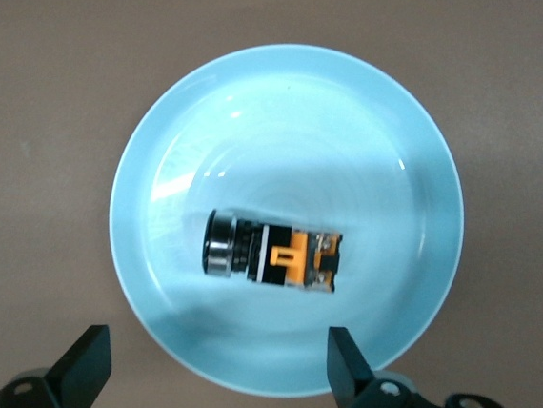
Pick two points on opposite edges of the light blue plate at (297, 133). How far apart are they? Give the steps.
Real size ≈ 18.5 cm
Edges: (123, 289), (447, 149)
Size in the image = √((447 - 123)² + (289 - 149)²) = 353 px
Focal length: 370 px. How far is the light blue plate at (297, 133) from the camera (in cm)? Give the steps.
Depth = focal length · real size / size in the image = 370 · 18.5 / 353 = 19.4 cm
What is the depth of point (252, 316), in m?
0.212
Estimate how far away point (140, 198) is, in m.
0.205
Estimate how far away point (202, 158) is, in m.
0.208
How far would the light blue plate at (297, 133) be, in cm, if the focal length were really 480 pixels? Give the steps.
Depth = focal length · real size / size in the image = 480 · 18.5 / 353 = 25.2 cm
